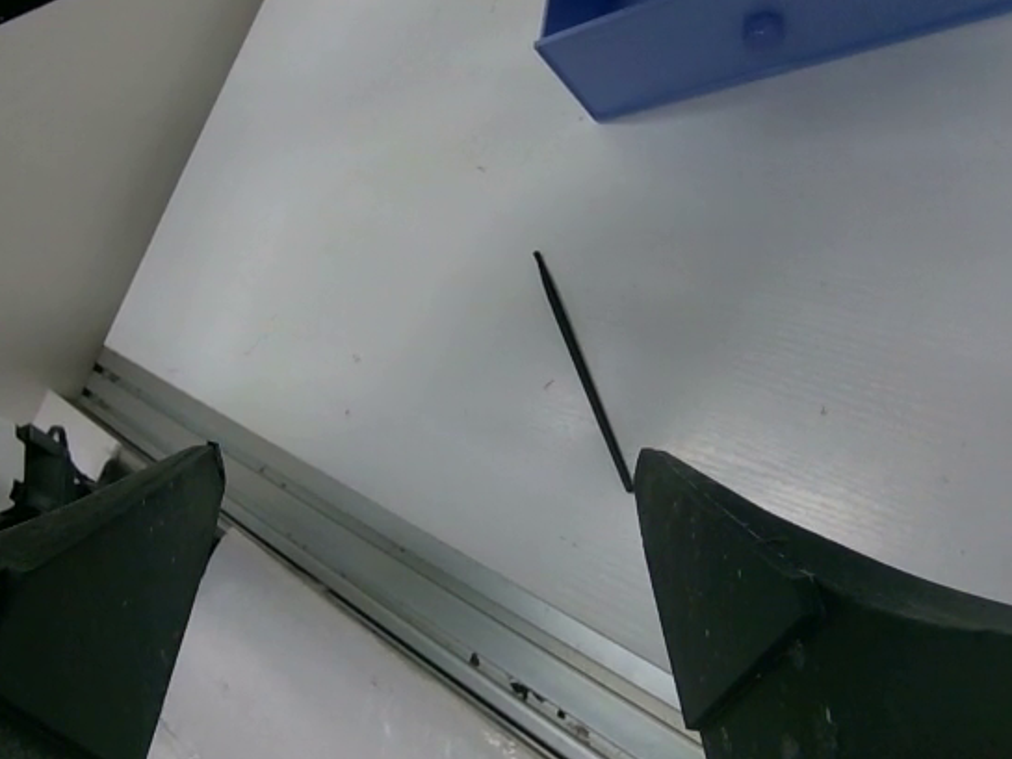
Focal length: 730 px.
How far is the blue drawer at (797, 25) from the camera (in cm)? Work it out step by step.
Actual span: about 20.0 cm
Edges: (544, 25), (951, 25)
Span in pixels = 951 - 544 = 407 px
Distance from the camera = focal length * actual span / span in pixels = 730 * 20.0 / 407 = 35.9 cm
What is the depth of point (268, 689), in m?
0.469
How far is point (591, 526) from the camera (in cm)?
37.5
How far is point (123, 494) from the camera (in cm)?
11.2
